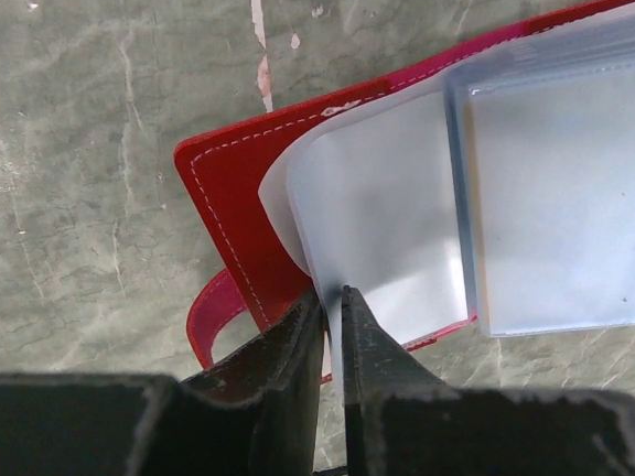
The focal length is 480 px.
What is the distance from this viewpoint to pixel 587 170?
0.404ft

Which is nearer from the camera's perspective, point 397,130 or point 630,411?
point 630,411

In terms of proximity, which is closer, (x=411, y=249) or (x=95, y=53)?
(x=95, y=53)

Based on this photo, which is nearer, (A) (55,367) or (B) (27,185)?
(B) (27,185)

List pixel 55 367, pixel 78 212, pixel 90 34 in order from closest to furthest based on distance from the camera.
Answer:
pixel 90 34, pixel 78 212, pixel 55 367

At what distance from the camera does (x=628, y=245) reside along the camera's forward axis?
5.32 inches

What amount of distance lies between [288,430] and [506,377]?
6.79 inches

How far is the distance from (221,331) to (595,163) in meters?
0.128

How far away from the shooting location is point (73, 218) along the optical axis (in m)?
0.139

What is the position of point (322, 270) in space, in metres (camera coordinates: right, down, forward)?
(0.002, 0.010, 0.147)

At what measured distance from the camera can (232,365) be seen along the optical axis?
0.086 m

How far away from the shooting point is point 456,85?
117 mm

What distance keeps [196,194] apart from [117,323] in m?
0.058

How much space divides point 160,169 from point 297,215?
0.130 ft

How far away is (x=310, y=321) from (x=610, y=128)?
0.295ft

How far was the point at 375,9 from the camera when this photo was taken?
120 mm

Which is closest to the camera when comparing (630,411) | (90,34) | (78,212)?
(630,411)

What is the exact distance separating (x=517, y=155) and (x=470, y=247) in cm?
3.3

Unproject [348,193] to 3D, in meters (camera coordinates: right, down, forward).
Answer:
(0.009, -0.013, 0.136)

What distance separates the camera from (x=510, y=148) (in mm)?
122

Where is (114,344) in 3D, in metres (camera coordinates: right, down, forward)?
(-0.068, 0.036, 0.166)

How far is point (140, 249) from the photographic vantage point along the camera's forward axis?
14.7cm

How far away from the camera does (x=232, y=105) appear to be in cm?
12.8
